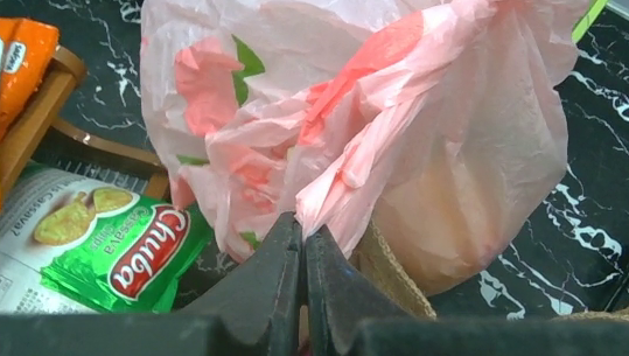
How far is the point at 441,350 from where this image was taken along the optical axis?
0.107 feet

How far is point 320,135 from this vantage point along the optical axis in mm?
156

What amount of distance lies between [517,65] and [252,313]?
0.179m

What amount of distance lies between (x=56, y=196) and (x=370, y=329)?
1.221 ft

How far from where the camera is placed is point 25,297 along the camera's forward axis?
319 millimetres

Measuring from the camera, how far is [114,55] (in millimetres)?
553

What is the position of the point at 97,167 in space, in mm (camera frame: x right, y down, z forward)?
(-207, -10, 479)

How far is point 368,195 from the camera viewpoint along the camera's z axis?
0.469 feet

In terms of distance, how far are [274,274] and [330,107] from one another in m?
0.072

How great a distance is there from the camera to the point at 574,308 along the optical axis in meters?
0.433

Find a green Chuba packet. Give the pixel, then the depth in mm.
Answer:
[121, 252], 336 mm

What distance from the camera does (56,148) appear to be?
462mm

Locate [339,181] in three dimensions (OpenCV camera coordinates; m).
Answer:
(0.007, 0.001, 0.140)

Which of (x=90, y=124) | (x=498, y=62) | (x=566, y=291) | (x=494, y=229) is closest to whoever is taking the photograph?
(x=498, y=62)

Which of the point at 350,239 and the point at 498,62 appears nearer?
the point at 350,239

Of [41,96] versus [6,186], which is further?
[41,96]

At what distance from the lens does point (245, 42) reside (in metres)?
0.221

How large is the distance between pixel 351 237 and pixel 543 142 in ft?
0.470
